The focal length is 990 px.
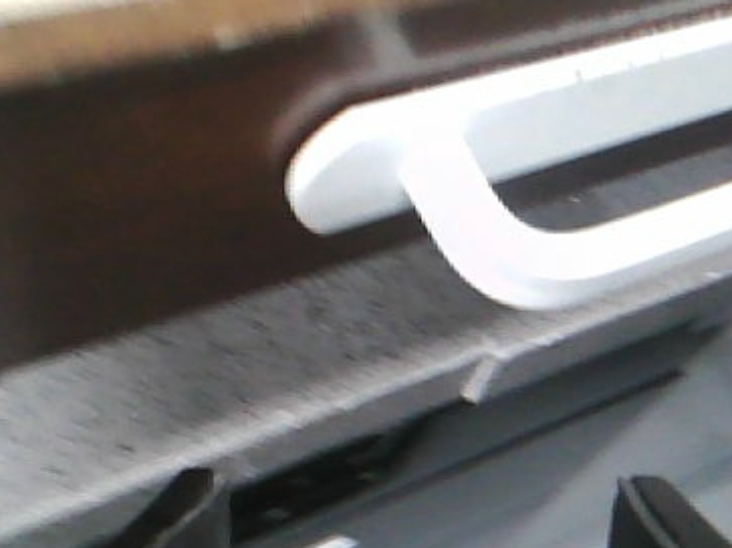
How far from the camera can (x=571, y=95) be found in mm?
167

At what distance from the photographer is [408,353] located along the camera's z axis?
1.055 ft

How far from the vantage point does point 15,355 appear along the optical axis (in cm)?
17.6

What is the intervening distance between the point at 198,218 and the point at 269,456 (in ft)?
0.568

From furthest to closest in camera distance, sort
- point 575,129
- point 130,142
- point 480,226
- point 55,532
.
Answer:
1. point 55,532
2. point 575,129
3. point 480,226
4. point 130,142

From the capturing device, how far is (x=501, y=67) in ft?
0.526

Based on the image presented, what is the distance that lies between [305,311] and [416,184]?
0.540 feet

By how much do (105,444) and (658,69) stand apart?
0.622 ft

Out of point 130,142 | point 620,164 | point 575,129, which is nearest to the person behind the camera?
point 130,142

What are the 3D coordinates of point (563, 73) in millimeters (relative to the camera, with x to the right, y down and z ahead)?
(33, -33, 163)

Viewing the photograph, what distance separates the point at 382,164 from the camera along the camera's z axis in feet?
0.522

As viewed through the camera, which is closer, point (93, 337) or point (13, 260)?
point (13, 260)

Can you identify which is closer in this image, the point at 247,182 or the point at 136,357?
the point at 247,182

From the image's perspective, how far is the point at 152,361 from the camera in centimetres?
30.3

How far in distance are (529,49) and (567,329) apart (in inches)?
7.55

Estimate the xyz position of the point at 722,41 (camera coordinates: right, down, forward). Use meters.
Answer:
(0.065, -0.042, 0.176)

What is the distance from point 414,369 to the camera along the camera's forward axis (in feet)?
1.049

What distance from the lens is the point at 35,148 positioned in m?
0.130

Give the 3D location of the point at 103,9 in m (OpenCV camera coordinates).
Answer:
(-0.031, -0.032, 0.122)

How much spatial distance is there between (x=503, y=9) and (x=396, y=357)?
0.608 feet

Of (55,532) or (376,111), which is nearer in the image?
(376,111)

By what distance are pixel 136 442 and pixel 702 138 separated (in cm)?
17.6

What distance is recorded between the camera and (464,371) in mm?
334
